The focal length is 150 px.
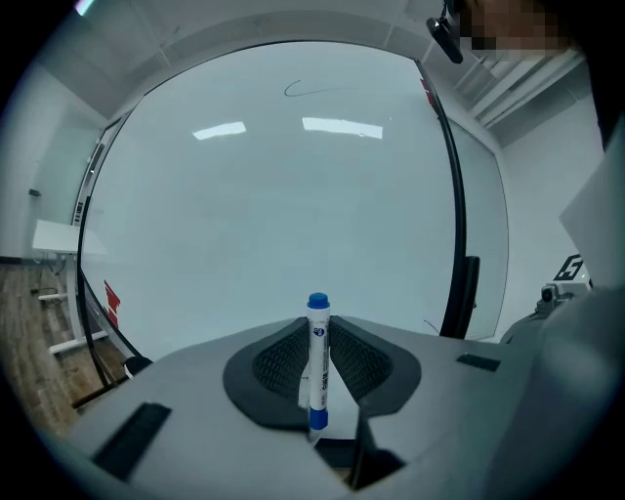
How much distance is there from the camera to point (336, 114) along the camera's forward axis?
169 mm

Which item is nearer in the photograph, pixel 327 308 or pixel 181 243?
pixel 327 308

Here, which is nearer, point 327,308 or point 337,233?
point 327,308

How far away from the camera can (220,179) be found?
16.6 centimetres

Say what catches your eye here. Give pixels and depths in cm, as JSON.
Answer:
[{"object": "white marker", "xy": [317, 356], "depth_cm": 10.3}]

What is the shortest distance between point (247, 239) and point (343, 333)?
0.134 m

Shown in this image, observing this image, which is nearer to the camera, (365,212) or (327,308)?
(327,308)

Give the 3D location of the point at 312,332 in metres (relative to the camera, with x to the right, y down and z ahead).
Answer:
(-0.002, 0.064, 0.103)

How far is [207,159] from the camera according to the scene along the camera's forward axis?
17.0cm

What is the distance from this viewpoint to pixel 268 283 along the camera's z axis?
0.156m

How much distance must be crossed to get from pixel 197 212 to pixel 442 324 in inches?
13.64

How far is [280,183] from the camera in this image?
0.162 meters

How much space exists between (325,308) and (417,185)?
0.604 feet

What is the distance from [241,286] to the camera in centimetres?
15.7

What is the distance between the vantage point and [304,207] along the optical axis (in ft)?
0.522

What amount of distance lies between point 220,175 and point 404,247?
0.250 metres

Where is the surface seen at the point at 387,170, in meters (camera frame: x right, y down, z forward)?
(0.090, -0.096, 0.160)

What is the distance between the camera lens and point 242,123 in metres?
0.173
